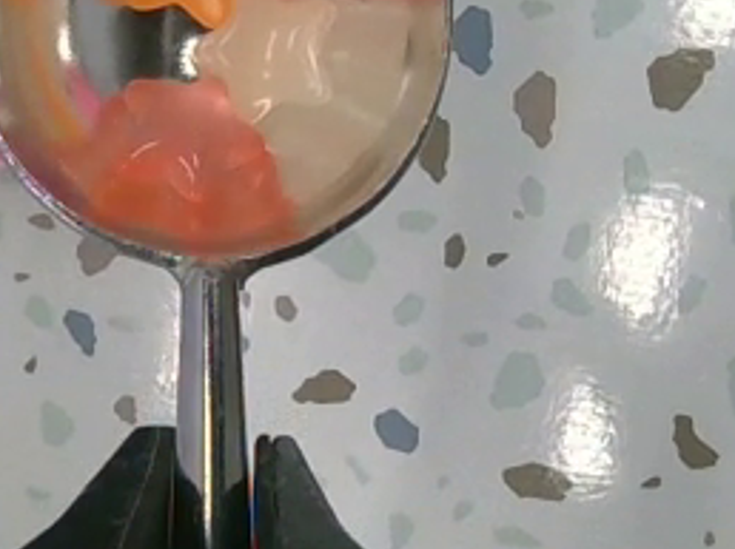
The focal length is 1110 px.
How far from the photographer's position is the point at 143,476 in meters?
0.123

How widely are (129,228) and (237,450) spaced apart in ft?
0.092

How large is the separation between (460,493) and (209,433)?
0.239 metres

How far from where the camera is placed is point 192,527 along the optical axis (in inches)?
4.67

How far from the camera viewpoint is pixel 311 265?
1.098 feet

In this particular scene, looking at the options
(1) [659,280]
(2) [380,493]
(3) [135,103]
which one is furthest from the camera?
(2) [380,493]

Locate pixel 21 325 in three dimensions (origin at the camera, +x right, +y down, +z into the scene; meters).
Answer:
(-0.111, 0.016, 0.347)

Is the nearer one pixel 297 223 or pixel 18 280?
pixel 297 223

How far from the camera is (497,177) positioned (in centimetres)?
32.3

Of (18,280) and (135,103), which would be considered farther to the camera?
(18,280)

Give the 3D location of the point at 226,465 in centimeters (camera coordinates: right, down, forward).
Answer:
(-1.6, 2.1, 12.2)

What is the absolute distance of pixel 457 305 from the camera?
33.5 centimetres

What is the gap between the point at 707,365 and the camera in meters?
0.334

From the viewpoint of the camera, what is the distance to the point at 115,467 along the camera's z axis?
12.6 centimetres

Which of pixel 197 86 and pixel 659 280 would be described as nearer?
pixel 197 86

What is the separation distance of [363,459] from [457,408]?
1.35 inches

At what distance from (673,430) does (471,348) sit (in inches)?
2.57

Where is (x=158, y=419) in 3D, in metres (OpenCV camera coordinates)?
(-0.067, 0.046, 0.352)

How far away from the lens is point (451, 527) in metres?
0.355

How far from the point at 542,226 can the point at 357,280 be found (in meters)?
0.056

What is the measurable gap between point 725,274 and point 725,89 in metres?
0.053

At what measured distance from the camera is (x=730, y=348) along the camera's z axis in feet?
1.089

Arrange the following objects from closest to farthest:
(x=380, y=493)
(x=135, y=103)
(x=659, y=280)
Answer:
(x=135, y=103), (x=659, y=280), (x=380, y=493)
